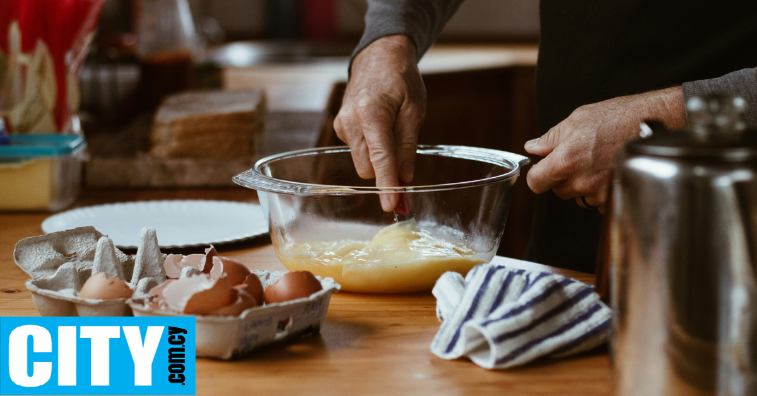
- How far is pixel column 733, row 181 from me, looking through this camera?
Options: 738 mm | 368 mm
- 738 mm
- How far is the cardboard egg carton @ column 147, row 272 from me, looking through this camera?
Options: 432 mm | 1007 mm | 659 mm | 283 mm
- 1007 mm
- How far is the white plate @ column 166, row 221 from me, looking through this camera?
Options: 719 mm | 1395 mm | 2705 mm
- 1395 mm
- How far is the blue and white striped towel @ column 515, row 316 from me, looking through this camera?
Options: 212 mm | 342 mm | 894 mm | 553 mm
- 894 mm
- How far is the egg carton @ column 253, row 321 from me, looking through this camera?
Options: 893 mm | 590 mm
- 893 mm
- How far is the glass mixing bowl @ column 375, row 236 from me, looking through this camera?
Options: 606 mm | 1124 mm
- 1124 mm
